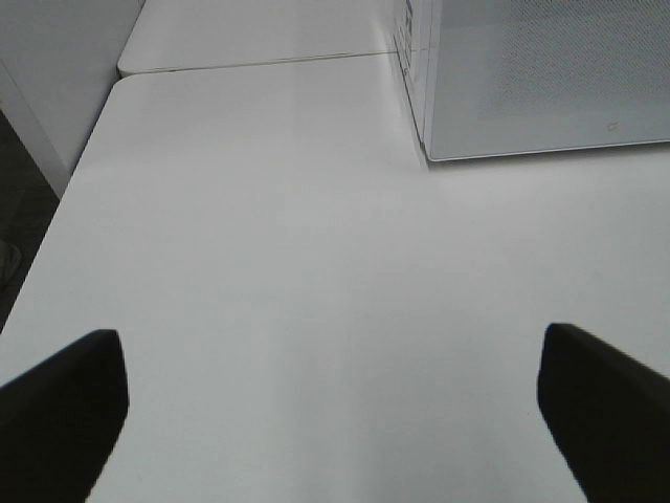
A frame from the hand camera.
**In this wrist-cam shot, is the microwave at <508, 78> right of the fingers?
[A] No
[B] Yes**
B

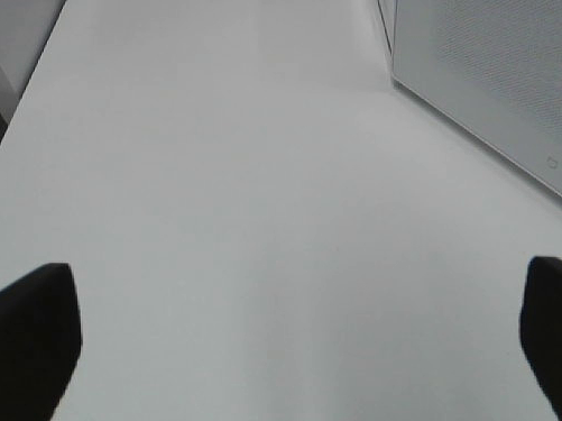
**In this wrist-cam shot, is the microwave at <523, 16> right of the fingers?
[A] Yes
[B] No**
A

